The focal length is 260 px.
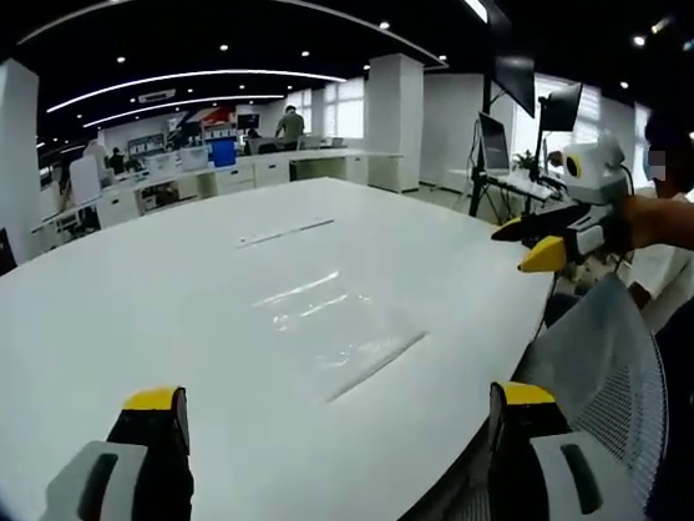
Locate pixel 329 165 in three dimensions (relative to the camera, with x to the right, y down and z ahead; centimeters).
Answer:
(-20.5, -116.1, 307.5)

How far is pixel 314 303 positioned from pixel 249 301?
10.5cm

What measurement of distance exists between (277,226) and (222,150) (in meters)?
1.972

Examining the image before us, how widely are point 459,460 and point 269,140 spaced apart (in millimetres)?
4068

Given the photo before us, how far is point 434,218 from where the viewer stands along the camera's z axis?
32.49 inches

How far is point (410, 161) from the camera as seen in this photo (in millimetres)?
4166

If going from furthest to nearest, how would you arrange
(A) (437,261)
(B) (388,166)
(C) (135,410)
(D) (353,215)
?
(B) (388,166)
(D) (353,215)
(A) (437,261)
(C) (135,410)

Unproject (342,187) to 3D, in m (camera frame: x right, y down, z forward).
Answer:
(-0.022, -0.340, 1.204)

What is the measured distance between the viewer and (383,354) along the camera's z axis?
31.3 centimetres

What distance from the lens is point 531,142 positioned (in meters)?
3.293

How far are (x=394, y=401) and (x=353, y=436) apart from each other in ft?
0.200

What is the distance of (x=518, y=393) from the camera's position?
0.079m

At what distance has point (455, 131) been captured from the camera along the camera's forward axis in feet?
13.659

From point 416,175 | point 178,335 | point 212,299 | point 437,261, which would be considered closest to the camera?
point 178,335

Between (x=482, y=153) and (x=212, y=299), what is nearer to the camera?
(x=212, y=299)

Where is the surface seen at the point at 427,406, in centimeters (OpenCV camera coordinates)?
(8.8, 15.4, 24.1)

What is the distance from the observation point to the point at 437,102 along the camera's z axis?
4186mm

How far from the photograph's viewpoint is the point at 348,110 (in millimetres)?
4952

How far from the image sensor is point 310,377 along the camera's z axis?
0.907ft

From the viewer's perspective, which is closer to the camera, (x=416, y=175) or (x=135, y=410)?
(x=135, y=410)

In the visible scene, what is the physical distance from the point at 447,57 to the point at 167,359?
5.453m

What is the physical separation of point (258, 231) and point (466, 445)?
2.134 ft

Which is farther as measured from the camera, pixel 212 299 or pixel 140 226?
pixel 140 226
